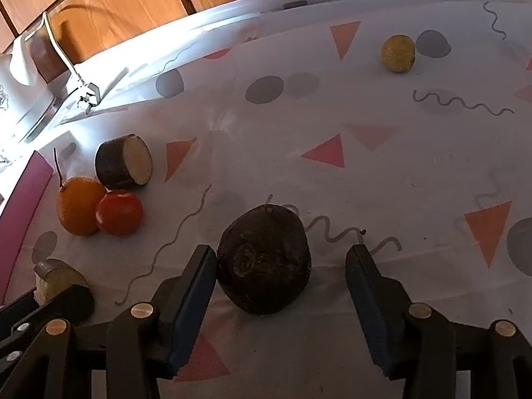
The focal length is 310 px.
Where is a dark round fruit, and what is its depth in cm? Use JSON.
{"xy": [265, 259], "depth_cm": 10.6}
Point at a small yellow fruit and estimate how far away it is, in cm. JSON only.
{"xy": [397, 53], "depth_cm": 19.1}
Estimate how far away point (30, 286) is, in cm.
15.3
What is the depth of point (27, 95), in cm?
34.6
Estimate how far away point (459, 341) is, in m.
0.064
